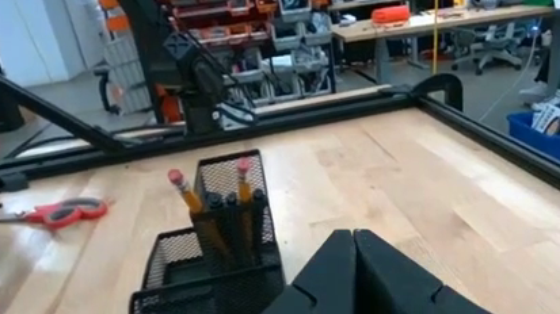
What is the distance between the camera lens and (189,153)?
69.1 centimetres

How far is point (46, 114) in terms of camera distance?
0.675 meters

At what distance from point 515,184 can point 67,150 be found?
0.662 m

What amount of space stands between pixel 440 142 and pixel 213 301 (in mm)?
401

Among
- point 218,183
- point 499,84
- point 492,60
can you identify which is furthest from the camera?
point 492,60

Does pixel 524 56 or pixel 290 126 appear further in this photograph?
pixel 524 56

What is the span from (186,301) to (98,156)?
465 millimetres

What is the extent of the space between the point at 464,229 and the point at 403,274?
1.162 ft

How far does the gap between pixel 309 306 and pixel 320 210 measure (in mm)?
405

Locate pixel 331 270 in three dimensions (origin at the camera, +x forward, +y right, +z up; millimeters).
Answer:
(79, 10, -21)

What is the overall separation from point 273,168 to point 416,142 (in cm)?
20.0

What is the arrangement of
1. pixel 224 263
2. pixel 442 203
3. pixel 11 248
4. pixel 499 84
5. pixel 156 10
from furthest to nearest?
pixel 499 84 > pixel 156 10 > pixel 11 248 > pixel 442 203 > pixel 224 263

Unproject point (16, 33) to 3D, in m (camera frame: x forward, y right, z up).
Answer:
(4.455, -2.558, 1.205)

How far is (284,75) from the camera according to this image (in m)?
2.260

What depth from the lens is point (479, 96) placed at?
3.135 meters

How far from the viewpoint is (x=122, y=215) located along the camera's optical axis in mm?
527

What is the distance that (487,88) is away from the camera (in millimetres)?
3261

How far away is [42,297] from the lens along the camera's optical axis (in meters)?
0.402

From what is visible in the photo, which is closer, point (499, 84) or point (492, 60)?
point (499, 84)

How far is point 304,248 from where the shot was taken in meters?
0.408

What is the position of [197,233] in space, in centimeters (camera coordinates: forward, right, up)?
(29.2, -5.4, -5.1)

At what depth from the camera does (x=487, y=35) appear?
3660mm

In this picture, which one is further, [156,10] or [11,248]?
[156,10]
